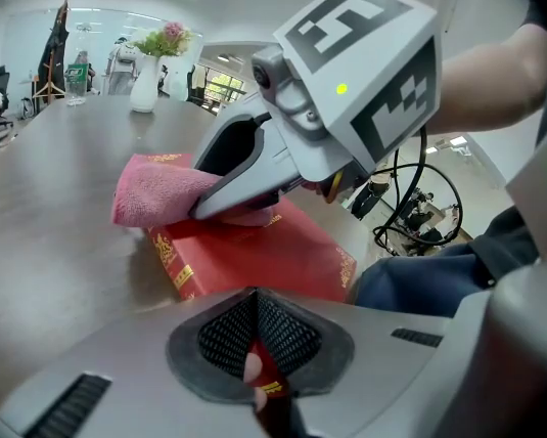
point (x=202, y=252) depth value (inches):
4
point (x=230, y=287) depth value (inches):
4
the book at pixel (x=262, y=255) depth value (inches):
5
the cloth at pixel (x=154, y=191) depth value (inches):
4
